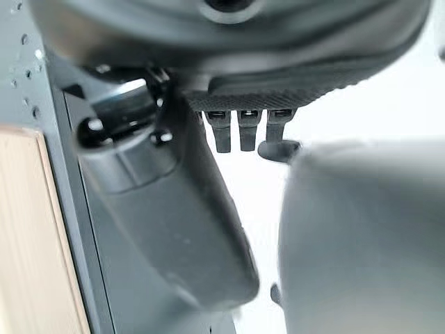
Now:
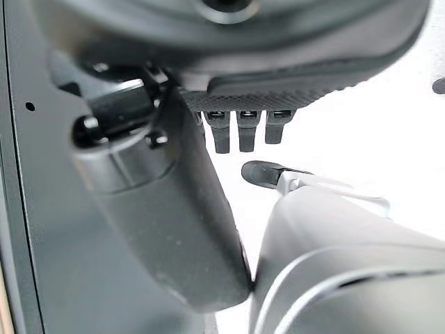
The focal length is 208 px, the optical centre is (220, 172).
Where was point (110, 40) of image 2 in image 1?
on the gripper
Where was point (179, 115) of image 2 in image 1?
on the gripper
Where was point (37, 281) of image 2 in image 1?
[94, 221]
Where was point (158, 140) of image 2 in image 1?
moved
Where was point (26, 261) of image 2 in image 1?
[85, 203]
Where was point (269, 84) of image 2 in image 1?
on the gripper
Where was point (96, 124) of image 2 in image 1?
on the gripper
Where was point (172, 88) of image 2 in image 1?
on the gripper
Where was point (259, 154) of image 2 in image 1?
hidden
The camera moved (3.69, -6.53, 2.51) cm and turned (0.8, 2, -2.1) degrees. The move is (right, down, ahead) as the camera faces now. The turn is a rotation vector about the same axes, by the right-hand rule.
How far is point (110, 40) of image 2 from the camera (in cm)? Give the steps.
Same point in image 1: it moves with the camera, so can't triangulate
Estimated depth: about 4.7 cm
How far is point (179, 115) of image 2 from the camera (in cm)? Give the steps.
Same point in image 1: it moves with the camera, so can't triangulate
Estimated depth: about 6.4 cm
